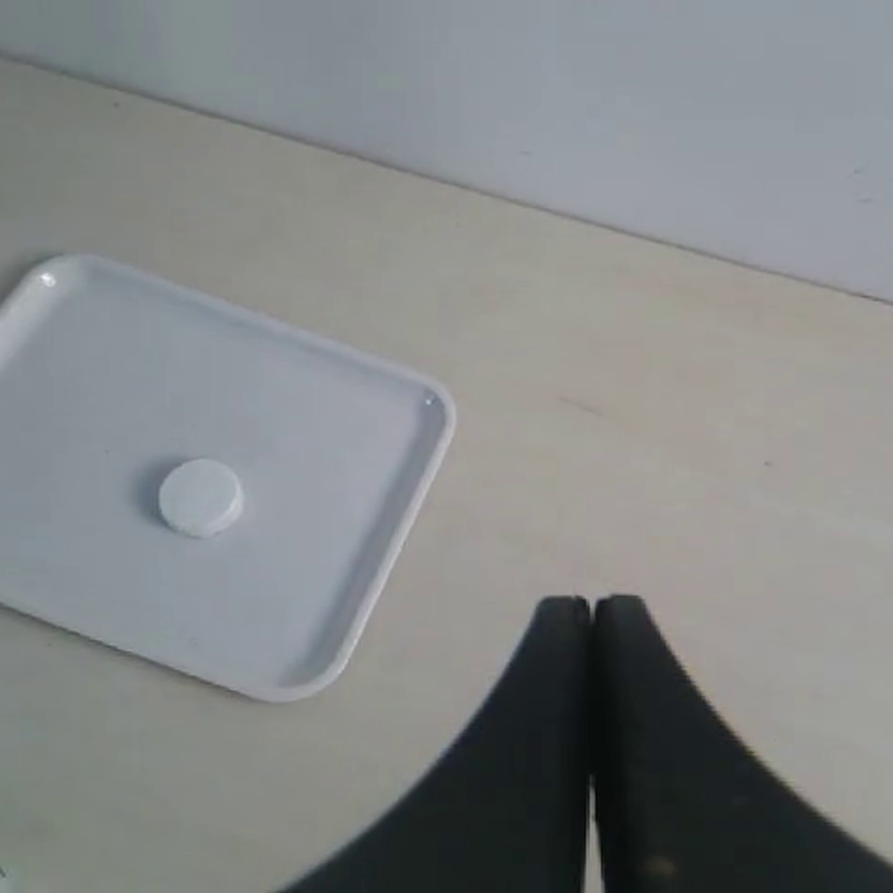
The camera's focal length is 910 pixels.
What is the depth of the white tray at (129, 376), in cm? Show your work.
Real span ~ 20.3 cm
Edge pixels: (122, 648), (244, 312)
Span in the image = sqrt((244 - 122)**2 + (648 - 312)**2) = 357 px
Depth = focal length * real span / span in the image = 910 * 20.3 / 357 = 51.7 cm
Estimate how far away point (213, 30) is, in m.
0.530
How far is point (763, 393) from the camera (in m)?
0.582
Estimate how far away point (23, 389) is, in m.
0.519
